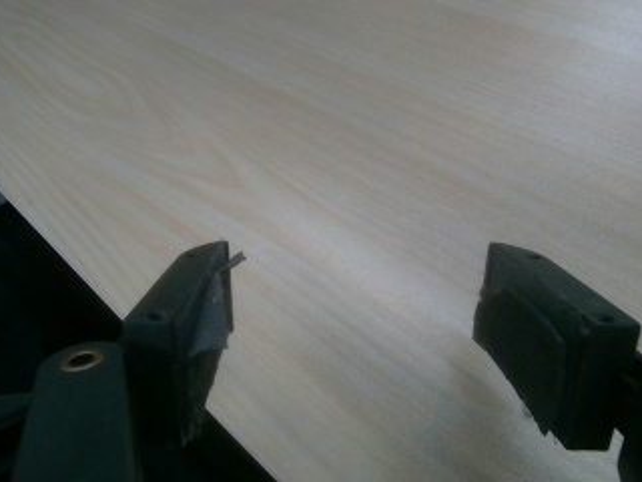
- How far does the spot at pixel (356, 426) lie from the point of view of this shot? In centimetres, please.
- 11.8 cm
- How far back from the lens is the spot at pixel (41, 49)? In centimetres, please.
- 24.0 cm
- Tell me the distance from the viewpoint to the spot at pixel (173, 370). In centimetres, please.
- 6.7 cm
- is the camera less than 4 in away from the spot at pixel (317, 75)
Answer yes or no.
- no
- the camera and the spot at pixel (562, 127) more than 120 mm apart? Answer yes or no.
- yes
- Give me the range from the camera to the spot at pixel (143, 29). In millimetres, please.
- 233 mm
